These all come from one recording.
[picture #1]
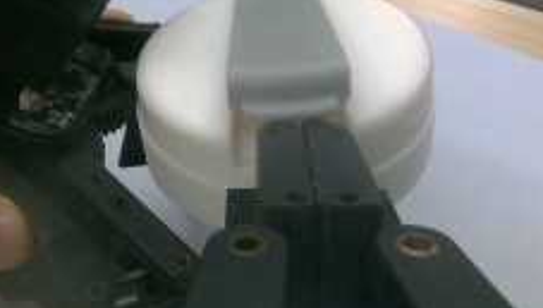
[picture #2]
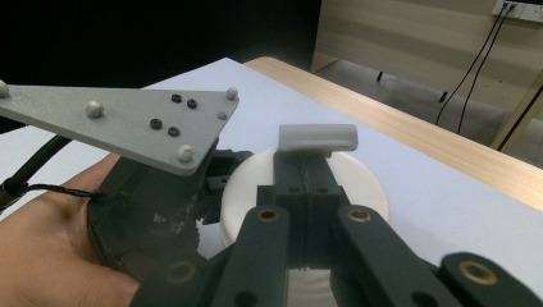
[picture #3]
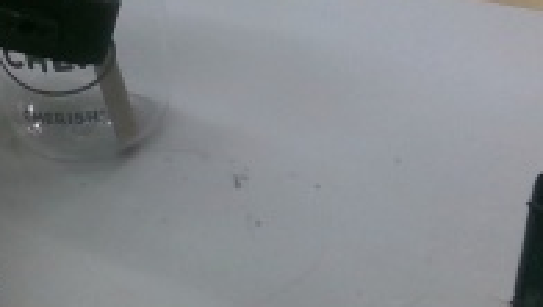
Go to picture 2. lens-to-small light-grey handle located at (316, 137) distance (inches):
4.0
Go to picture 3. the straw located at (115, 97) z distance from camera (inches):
8.6
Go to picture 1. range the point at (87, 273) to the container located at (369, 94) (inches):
2.9
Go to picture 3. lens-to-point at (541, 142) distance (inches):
10.2
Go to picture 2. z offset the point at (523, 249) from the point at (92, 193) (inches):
4.1
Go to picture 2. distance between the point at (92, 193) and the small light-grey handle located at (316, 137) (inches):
4.2
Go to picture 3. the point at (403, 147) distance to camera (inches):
9.9
